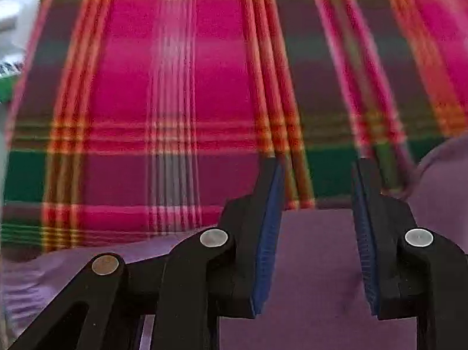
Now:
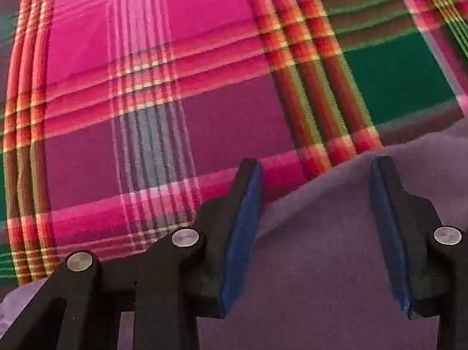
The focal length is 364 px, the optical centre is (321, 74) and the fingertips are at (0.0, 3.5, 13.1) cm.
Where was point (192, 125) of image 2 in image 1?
[202, 175]
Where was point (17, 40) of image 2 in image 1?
[68, 69]
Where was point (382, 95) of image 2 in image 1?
[324, 182]
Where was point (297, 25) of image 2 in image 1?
[279, 124]
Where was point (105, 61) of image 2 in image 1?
[144, 112]
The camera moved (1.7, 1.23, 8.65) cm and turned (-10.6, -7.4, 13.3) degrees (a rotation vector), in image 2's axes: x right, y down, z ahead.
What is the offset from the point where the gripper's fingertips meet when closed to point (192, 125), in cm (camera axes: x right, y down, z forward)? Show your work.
Match in image 1: (202, 175)
Lens distortion: large, but it mostly cancels out here
Corrected for the turn = (202, 175) rotated by (10.6, 7.4, -13.3) degrees = (272, 121)
Disparity in x = 272 - 192 = 80 px
Pixels from centre = 272 - 321 = -49 px
Depth = (focal length * move right - pixels from centre * move ahead) / disparity = (364 * 1.7 - (-49) * 8.65) / 80 = (618.8 - (-423.85)) / 80 = 1042.65 / 80 = 13.0 cm
Right of the camera ≈ -4.8 cm
Down from the camera ≈ 1.9 cm
Offset = (right, down, depth) - fingertips = (-4.8, 1.9, 13.0) - (0.0, 3.5, 13.1) = (-4.8, -1.6, -0.1) cm
Between the fingers? maybe
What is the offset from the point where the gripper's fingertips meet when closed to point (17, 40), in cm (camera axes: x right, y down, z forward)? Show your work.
Match in image 1: (68, 69)
Lens distortion: too large to triangulate
Estimated depth ≈ 15.3 cm
Right of the camera ≈ -17.3 cm
Down from the camera ≈ -1.9 cm
Offset = (right, down, depth) - fingertips = (-17.3, -1.9, 15.3) - (0.0, 3.5, 13.1) = (-17.3, -5.4, 2.2) cm
Between the fingers? no
